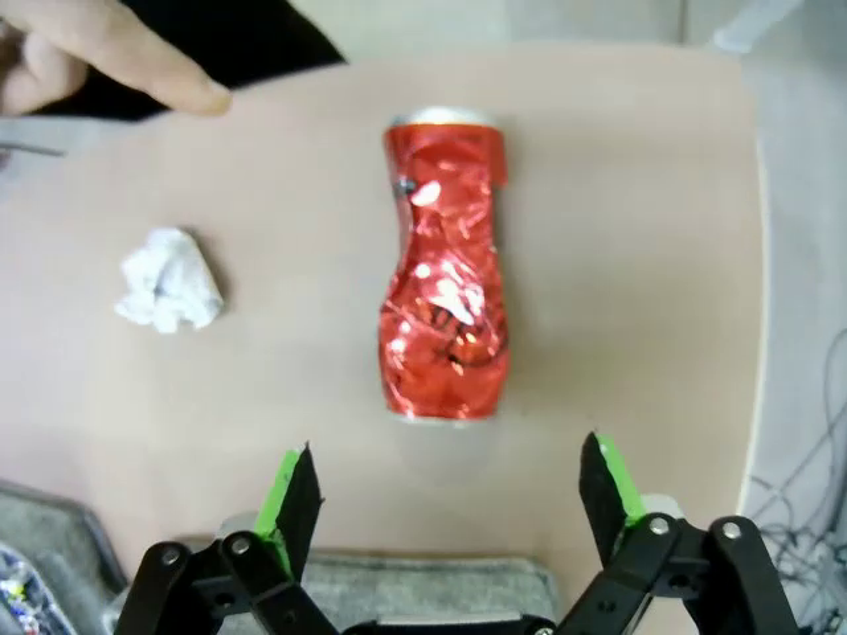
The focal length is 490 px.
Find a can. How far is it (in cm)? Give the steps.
Pixel: (446, 270)
Endpoints: (443, 107), (443, 418)
Span in pixels = 418 − 107 = 311 px
Physical span ≈ 12.4 cm
Depth = focal length × physical span ÷ span in pixels = 490 × 12.4 ÷ 311 = 19.5 cm
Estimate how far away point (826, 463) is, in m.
1.02
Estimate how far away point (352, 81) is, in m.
0.22
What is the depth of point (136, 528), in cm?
30.8
